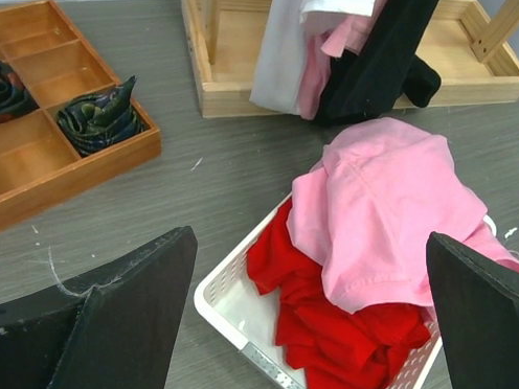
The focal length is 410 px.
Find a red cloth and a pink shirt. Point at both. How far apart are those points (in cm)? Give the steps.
Red cloth: pixel (352, 355), depth ≈ 38.5 cm
Pink shirt: pixel (384, 187), depth ≈ 35.9 cm
Difference in the image plane ≈ 15.9 cm
Depth difference = 38.5 − 35.9 = 2.6 cm
Straight-line distance = √(difference in the image plane² + depth difference²) = √(15.9² + 2.6²) = 16.1 cm
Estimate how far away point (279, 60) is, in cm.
45.1
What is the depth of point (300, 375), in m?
0.416
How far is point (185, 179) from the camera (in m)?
0.502
